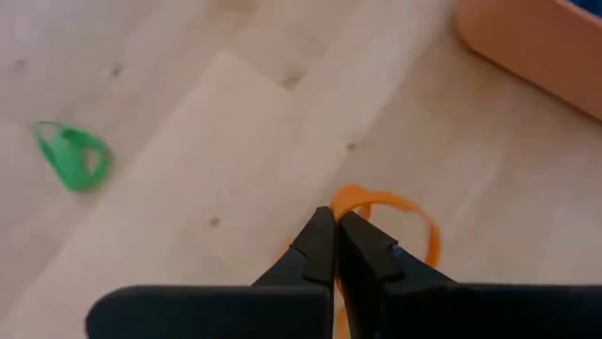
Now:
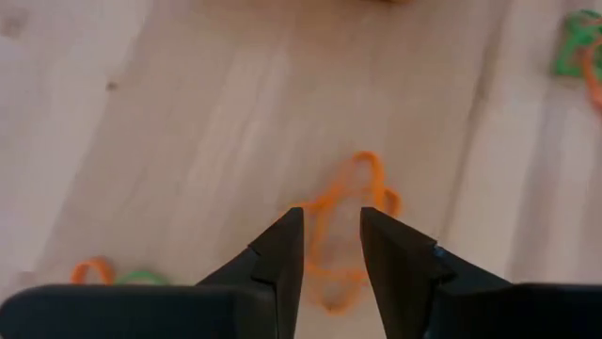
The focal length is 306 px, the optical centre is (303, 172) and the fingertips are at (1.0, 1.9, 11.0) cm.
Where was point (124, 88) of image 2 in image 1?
[360, 150]
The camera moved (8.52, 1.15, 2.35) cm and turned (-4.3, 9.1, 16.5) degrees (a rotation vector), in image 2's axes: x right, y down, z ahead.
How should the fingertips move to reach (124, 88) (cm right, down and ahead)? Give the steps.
In image 1: (360, 150)
Lens distortion: small
Corrected for the turn = (360, 150) rotated by (4.3, -9.1, -16.5) degrees = (300, 119)
Parallax in x = 300 - 124 = 176 px
Pixels from centre = 300 - 303 = -3 px
Depth = (focal length * move right - pixels from centre * move ahead) / parallax = (306 * 8.52 - (-3) * 2.35) / 176 = (2607.12 - (-7.05)) / 176 = 2614.17 / 176 = 14.9 cm
Right of the camera = (x - centre x) * depth / focal length = (124 - 303) * 14.9 / 306 = -8.7 cm
Down from the camera = (y - centre y) * depth / focal length = (88 - 172) * 14.9 / 306 = -4.1 cm
Offset = (right, down, depth) - fingertips = (-8.7, -4.1, 14.9) - (1.0, 1.9, 11.0) = (-9.7, -6.0, 3.9) cm
Would closing now pinch that exact spot? no
